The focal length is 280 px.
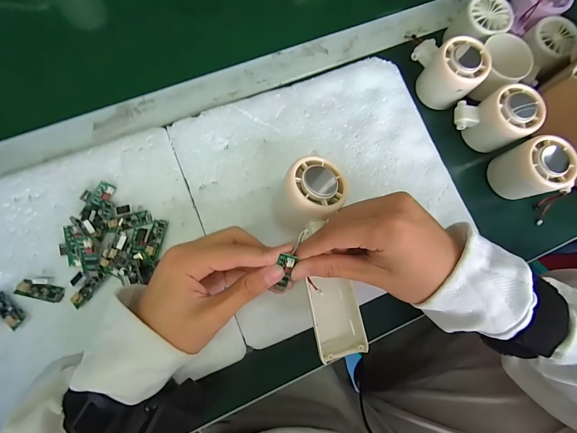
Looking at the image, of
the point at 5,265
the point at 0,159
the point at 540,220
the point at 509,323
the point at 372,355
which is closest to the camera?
the point at 509,323

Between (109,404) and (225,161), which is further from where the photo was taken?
(225,161)

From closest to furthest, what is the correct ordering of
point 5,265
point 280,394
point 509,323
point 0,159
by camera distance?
point 509,323 → point 5,265 → point 0,159 → point 280,394

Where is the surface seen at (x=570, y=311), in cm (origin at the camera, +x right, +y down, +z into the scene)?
(19.5, 6.6, 19.4)

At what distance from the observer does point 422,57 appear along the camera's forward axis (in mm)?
317

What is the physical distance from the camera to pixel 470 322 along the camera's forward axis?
20.1 centimetres

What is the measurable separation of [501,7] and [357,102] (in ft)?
0.626

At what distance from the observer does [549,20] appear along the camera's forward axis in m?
0.315

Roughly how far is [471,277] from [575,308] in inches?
3.05

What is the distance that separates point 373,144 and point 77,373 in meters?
0.325

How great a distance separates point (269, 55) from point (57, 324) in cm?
35.2

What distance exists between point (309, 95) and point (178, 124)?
0.485 feet

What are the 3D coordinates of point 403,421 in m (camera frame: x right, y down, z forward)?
(0.144, 0.258, 0.353)

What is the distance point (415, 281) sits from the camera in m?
0.198

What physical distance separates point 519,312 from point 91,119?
420mm

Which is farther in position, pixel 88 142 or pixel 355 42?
pixel 355 42

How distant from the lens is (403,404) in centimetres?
36.3

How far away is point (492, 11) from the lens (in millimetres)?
313

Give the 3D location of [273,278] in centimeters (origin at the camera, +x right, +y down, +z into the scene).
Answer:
(-1.2, 5.0, 22.7)

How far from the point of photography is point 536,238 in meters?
0.321

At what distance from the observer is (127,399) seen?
0.630 feet

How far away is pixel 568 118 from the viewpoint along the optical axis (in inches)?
11.39

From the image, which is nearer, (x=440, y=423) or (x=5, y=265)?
(x=5, y=265)
